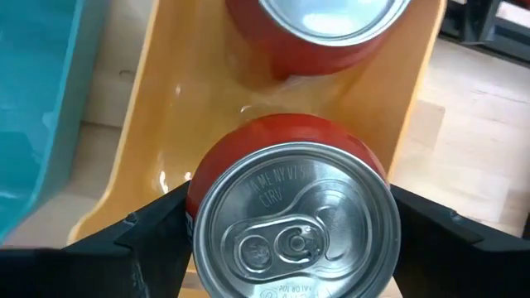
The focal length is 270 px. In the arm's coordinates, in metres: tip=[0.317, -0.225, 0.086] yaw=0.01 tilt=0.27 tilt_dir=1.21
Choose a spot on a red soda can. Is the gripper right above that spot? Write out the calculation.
Red soda can: at (290, 223)
Spot straight below the gripper: (289, 193)
Offset right in the image ≈ -0.008 m
Offset up in the image ≈ 0.002 m
Image right, in the arm's axes = (cos(yaw), sin(yaw)) = (cos(0.01), sin(0.01)) = (1.000, 0.010)
Image up, in the arm's axes = (-sin(yaw), cos(yaw)) = (-0.010, 1.000)
Move = offset right * image right + offset up * image up = -0.008 * (1.000, 0.010) + 0.002 * (-0.010, 1.000) = (-0.008, 0.002) m
New position = tip + move = (0.317, -0.225) + (-0.008, 0.002) = (0.309, -0.223) m
Length of the move = sqrt((-0.008)^2 + 0.002^2) = 0.008 m
Lined up (within 0.02 m)? 0.008 < 0.02, so yes
